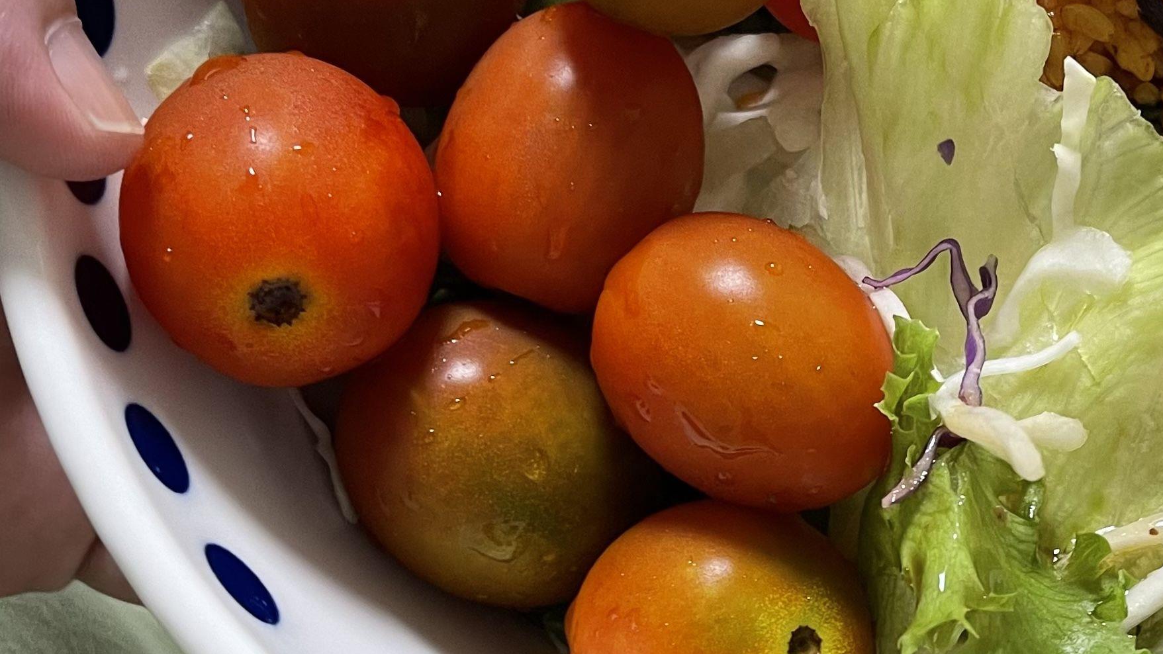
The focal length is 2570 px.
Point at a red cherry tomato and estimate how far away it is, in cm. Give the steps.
Pixel: (278, 220)
Edge pixels: (216, 58), (340, 372)
Span in pixels = sqrt((340 - 216)^2 + (372 - 58)^2) = 338 px
True span: about 3.3 cm
Distance from the camera = focal length * true span / span in pixels = 2570 * 3.3 / 338 = 25.1 cm
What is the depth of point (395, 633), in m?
0.259
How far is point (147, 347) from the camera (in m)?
0.255
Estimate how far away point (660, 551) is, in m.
0.255
